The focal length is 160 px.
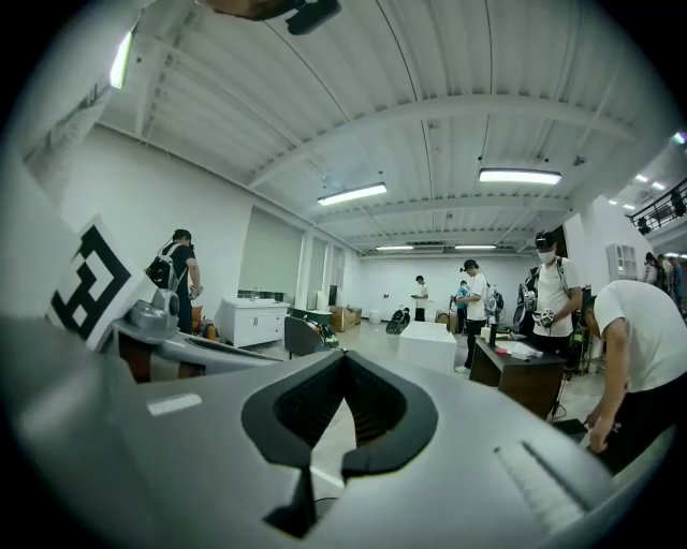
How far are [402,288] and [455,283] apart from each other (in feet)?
5.583

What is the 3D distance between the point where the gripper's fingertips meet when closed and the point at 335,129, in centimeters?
213.9

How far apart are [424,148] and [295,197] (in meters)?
2.485

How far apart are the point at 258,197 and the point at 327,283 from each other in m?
2.977

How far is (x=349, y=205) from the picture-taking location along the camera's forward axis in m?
3.320

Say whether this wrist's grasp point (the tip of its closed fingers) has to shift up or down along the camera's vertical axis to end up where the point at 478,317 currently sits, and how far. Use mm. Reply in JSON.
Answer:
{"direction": "down", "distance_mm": 577}

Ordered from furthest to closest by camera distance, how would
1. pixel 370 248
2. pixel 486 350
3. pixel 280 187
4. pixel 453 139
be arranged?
pixel 370 248, pixel 280 187, pixel 453 139, pixel 486 350

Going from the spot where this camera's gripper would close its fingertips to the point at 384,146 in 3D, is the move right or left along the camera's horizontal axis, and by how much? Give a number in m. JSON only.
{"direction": "right", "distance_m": 0.487}

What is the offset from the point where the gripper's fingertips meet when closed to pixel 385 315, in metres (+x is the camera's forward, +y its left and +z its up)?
(5.107, -1.321, -1.388)

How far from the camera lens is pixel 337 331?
4199 millimetres

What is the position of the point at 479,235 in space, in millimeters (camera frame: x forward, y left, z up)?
(3493, -3461, 966)

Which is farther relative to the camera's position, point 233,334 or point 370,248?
point 370,248

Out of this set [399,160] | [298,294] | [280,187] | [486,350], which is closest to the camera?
[486,350]

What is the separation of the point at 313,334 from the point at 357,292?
14.172 feet

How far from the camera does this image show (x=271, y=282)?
3.227m

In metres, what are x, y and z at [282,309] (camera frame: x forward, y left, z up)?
(2.740, 1.123, -0.657)

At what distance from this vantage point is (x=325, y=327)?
2411 mm

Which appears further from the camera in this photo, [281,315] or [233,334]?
[281,315]

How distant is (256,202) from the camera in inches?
106.81

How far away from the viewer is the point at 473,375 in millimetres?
1207

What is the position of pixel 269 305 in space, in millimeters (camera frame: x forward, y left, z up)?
(2490, 1246, -535)

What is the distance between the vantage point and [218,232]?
7.054 feet

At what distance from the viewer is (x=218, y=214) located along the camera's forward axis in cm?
212.0

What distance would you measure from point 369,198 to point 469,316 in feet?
8.687

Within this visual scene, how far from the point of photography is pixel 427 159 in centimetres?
178.5

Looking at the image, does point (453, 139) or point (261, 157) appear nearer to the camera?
point (453, 139)

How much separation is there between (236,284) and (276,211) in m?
1.687
